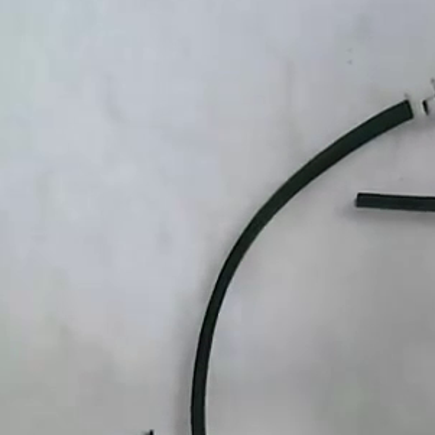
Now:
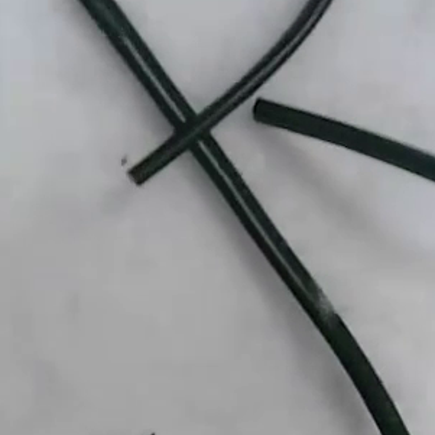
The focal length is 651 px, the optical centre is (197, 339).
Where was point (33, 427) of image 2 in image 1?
out of view
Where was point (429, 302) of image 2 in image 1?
out of view
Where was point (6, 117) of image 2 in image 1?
out of view
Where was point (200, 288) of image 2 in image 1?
out of view
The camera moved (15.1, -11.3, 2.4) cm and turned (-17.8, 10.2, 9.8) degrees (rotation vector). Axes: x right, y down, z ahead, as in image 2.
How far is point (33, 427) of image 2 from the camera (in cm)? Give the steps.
In image 1: out of view, so can't triangulate
Depth by eye ≈ 13.8 cm
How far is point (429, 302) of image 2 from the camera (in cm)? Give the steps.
In image 1: out of view, so can't triangulate
Depth by eye ≈ 13.8 cm
